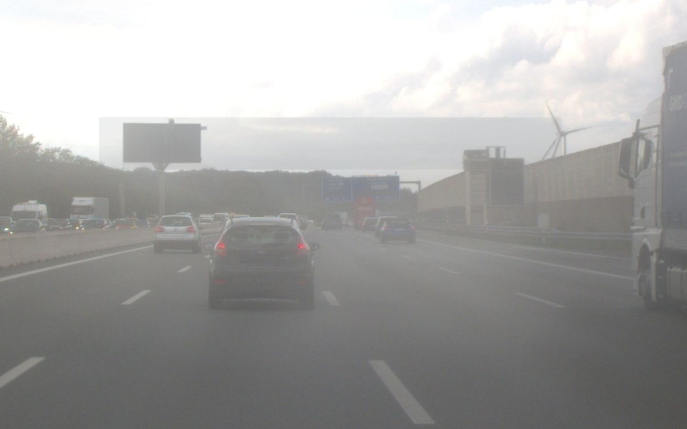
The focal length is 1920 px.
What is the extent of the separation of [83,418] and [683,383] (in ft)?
19.9

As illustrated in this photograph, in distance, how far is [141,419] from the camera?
45.7 feet

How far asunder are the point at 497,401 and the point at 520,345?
253 inches

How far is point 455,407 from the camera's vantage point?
15.1 m

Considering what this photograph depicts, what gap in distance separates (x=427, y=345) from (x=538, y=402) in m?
6.17

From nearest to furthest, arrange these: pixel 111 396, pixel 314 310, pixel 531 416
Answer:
1. pixel 531 416
2. pixel 111 396
3. pixel 314 310

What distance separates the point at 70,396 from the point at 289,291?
41.7 ft

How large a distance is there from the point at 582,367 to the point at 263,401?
4.67 metres

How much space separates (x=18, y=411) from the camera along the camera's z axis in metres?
14.5

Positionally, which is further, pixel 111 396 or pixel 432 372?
pixel 432 372

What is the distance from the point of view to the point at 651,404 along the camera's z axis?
15.4 meters

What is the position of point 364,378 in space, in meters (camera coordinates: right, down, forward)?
(0.19, 1.49, 17.67)

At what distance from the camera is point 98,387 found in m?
16.3

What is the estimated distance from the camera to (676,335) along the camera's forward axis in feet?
79.6

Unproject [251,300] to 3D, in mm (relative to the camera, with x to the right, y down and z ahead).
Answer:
(-1375, 1293, 28940)

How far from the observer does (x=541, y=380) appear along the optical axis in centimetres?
1757

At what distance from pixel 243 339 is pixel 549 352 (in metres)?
3.75

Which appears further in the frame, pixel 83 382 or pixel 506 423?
pixel 83 382

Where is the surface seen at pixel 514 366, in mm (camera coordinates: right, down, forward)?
(1687, 1497, 19091)

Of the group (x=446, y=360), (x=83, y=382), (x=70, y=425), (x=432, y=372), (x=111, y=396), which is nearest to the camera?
(x=70, y=425)

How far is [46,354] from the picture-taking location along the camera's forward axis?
2008cm

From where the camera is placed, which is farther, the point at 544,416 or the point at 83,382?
the point at 83,382

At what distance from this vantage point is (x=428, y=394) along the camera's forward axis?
52.6 feet
